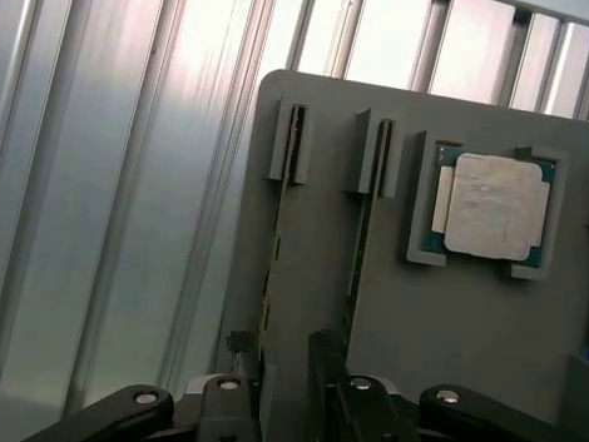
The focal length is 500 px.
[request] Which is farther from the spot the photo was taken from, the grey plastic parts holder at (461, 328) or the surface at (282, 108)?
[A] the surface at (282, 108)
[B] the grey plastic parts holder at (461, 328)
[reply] [B] the grey plastic parts holder at (461, 328)
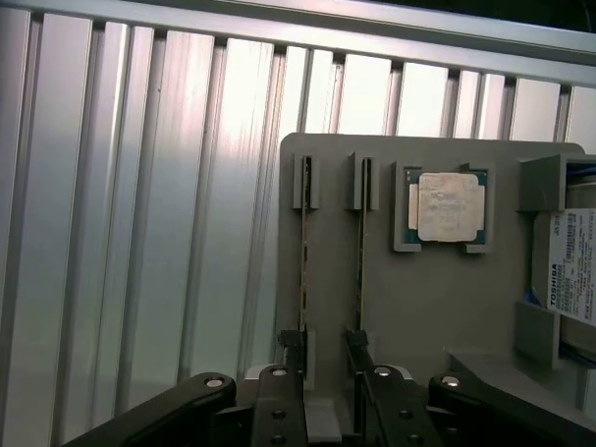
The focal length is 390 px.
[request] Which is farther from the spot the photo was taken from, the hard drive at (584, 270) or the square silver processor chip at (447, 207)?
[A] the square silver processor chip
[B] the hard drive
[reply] [A] the square silver processor chip
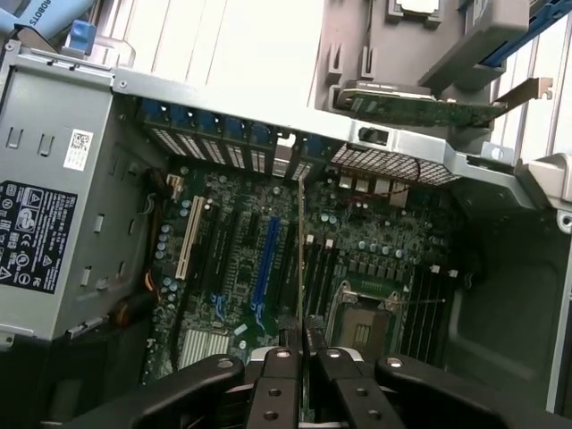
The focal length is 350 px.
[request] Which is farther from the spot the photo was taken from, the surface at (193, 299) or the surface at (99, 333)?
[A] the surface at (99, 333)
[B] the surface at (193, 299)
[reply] [B] the surface at (193, 299)
